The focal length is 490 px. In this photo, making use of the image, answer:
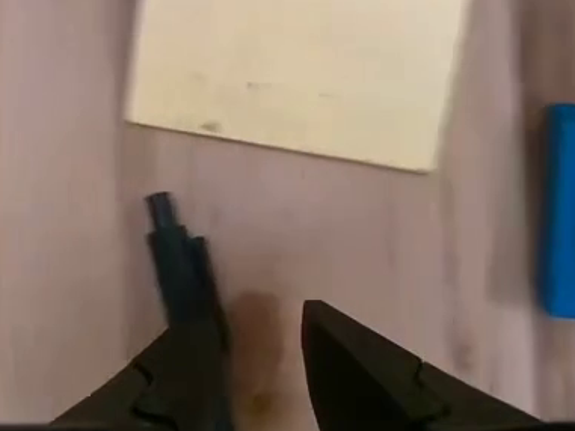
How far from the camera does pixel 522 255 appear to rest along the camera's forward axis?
122 millimetres

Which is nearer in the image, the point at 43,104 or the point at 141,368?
the point at 141,368

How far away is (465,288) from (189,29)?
0.092 meters

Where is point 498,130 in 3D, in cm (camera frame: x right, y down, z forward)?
(5.0, -2.0, 12.6)

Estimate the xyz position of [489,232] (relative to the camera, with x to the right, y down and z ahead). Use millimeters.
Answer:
(47, 4, 123)

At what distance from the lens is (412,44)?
0.405 ft

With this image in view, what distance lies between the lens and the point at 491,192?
0.124m

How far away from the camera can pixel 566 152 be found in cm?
11.9

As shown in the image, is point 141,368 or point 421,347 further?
point 421,347

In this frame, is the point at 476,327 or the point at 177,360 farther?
the point at 476,327

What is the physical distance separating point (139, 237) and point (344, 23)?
2.87 inches

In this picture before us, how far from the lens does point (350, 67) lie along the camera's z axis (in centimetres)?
12.3

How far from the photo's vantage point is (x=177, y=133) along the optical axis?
124mm

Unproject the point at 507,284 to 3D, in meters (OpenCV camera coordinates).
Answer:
(0.051, 0.016, 0.121)

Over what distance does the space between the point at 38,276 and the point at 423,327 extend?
0.316 feet

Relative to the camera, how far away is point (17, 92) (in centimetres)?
12.4

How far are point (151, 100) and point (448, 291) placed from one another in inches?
3.41

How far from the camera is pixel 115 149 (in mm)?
123

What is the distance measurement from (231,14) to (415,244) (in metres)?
0.072

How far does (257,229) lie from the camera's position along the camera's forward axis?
0.398 feet

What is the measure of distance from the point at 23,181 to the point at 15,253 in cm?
1.9
